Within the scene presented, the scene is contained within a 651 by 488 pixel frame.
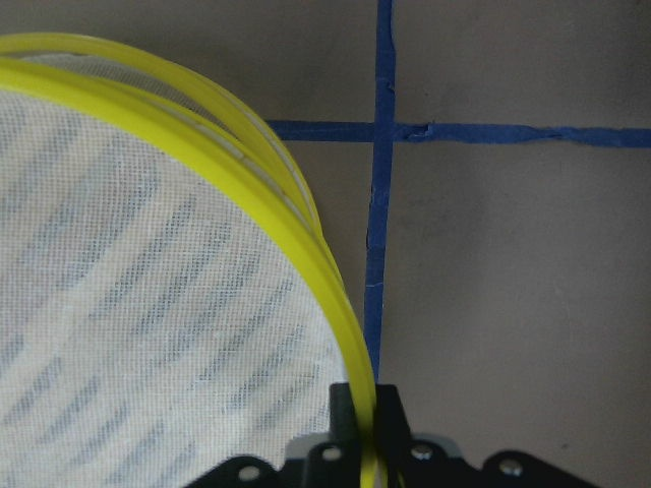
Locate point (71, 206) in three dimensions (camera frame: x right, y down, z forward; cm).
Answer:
(-8.6, -1.3, 16.0)

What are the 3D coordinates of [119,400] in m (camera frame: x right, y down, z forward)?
(-0.080, 0.060, 0.183)

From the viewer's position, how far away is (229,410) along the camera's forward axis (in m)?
0.180

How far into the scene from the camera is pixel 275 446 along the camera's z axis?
182 mm

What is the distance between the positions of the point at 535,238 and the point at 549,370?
0.270 ft

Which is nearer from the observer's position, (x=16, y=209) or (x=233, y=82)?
(x=16, y=209)

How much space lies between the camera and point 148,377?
18.0cm

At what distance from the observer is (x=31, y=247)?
0.540 feet

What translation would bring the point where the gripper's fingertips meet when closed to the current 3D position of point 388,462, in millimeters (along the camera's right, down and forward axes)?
(3, -3, -41)

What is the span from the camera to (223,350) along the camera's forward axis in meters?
0.175

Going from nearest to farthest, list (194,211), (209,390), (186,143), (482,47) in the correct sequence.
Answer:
1. (186,143)
2. (194,211)
3. (209,390)
4. (482,47)

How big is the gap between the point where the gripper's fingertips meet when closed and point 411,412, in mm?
138

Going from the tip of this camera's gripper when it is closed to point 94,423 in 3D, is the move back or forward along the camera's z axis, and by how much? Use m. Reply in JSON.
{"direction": "forward", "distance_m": 0.024}

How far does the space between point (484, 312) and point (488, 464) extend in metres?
0.171

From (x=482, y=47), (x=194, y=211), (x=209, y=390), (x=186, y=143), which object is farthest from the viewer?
(x=482, y=47)

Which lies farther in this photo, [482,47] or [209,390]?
[482,47]

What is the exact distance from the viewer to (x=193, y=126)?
125 mm

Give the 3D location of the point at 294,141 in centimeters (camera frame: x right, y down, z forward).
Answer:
(-1.7, -5.4, 24.5)

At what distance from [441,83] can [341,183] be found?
0.071 metres

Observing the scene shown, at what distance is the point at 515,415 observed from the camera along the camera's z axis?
28.6 centimetres

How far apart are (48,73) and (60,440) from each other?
142mm

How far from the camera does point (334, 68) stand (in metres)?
0.236

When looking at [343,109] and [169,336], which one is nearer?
[169,336]

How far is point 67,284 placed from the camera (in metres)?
0.170

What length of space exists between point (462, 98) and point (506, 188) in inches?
2.10

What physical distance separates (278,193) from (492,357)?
19.9 cm

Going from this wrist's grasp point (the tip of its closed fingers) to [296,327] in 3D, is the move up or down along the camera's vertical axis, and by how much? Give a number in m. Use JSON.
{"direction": "up", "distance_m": 0.029}
